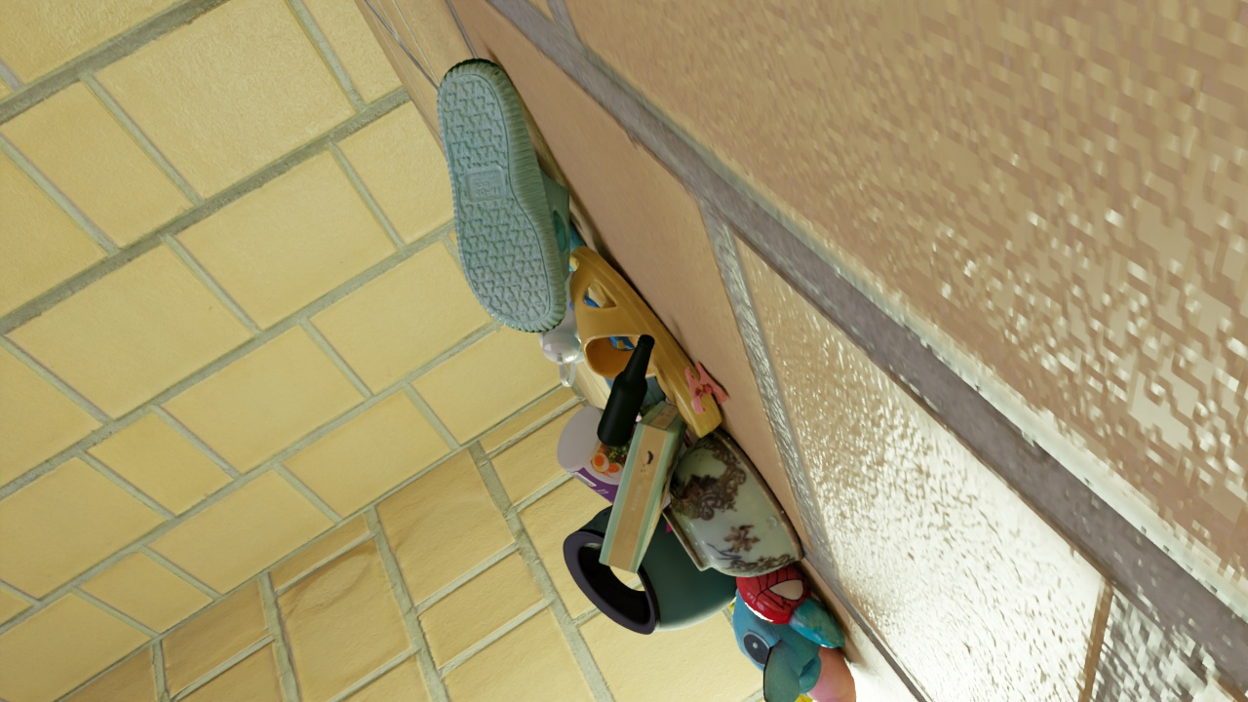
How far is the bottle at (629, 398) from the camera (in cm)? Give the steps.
Opposite edges: (646, 334), (608, 447)
Physical span across the view ≈ 10.9 cm
Apparent span = √((646 − 608)² + (447 − 334)²) = 119 px
Focal length ≈ 890 px
Depth = focal length × physical span / apparent span = 890 × 10.9 / 119 = 81.5 cm
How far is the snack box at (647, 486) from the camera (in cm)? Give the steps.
Opposite edges: (667, 402), (621, 569)
Physical span across the view ≈ 18.0 cm
Apparent span = √((667 − 621)² + (569 − 402)²) = 173 px
Depth = focal length × physical span / apparent span = 890 × 18.0 / 173 = 92.6 cm
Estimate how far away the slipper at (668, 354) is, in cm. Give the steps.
Opposite edges: (570, 253), (716, 428)
Physical span across the view ≈ 22.8 cm
Apparent span = √((716 − 570)² + (428 − 253)²) = 228 px
Depth = focal length × physical span / apparent span = 890 × 22.8 / 228 = 89.0 cm
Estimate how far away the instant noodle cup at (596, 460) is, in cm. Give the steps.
Opposite edges: (563, 428), (622, 471)
Physical span across the view ≈ 8.9 cm
Apparent span = √((622 − 563)² + (471 − 428)²) = 73 px
Depth = focal length × physical span / apparent span = 890 × 8.9 / 73 = 108.5 cm
